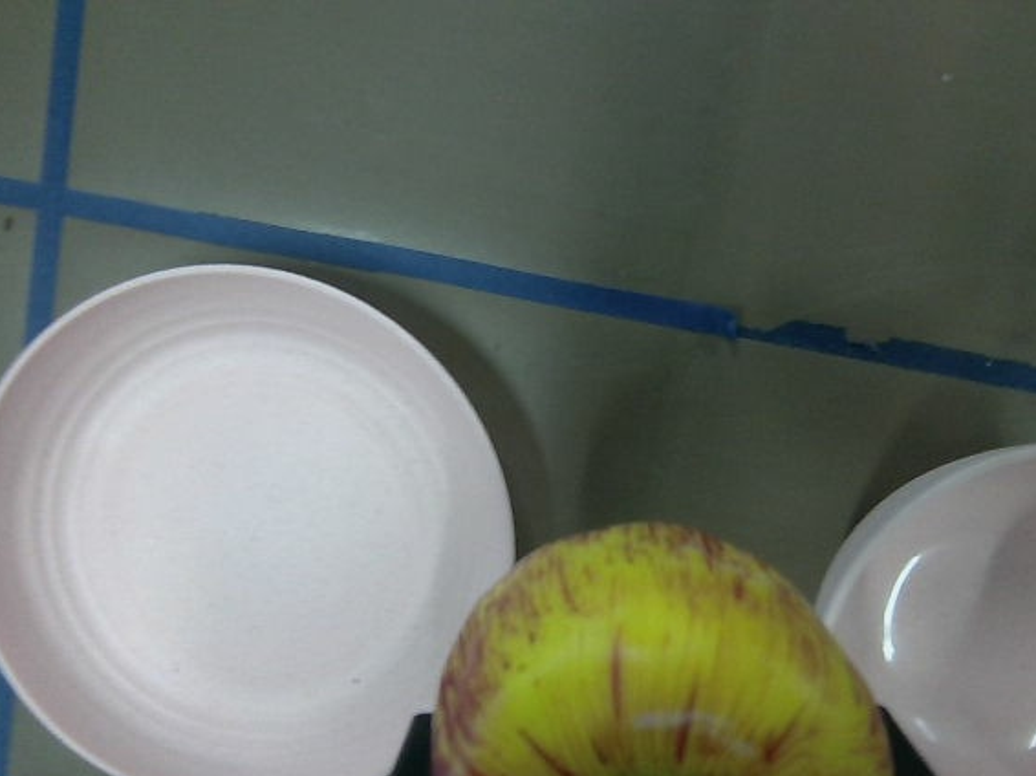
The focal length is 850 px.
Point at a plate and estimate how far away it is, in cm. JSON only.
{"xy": [251, 526], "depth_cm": 32.4}
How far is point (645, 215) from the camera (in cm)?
30.7
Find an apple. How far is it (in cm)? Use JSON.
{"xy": [654, 714], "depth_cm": 11.4}
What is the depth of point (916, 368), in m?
0.312
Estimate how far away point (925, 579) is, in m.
0.316
